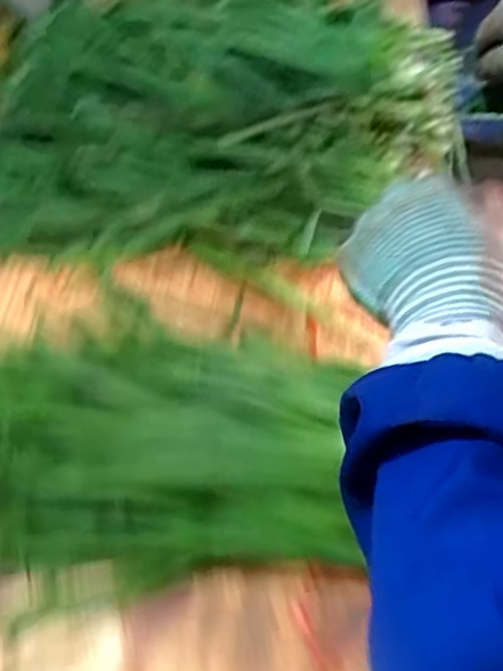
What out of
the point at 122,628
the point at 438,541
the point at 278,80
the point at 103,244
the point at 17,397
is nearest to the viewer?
the point at 438,541

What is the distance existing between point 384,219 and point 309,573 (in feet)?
0.885

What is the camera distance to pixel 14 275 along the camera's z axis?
24.62 inches

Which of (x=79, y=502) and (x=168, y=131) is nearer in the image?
(x=79, y=502)

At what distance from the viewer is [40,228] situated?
2.151ft

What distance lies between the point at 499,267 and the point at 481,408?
4.18 inches

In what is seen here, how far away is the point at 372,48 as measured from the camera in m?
0.710

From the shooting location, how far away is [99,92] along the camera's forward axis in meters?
0.668

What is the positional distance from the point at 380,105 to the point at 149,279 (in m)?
0.282

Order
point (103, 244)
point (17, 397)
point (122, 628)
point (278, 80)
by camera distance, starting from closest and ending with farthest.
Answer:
point (122, 628)
point (17, 397)
point (103, 244)
point (278, 80)

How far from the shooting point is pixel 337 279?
0.650 meters

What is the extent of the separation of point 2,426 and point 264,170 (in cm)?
32.5

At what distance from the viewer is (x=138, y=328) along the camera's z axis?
0.598 meters

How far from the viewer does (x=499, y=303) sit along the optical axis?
1.123 ft

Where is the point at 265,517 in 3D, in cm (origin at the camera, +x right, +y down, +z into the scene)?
(1.0, 13.1, 46.8)

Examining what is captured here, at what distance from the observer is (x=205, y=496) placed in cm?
46.9

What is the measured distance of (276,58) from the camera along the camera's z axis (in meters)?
0.678

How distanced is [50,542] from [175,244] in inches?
11.84

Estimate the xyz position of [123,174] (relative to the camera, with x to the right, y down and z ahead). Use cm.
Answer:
(-12.6, -15.8, 65.8)

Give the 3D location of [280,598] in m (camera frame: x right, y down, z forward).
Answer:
(0.021, 0.194, 0.478)

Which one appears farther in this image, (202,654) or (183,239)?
(183,239)

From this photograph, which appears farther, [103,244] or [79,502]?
[103,244]

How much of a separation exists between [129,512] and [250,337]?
19.9 centimetres
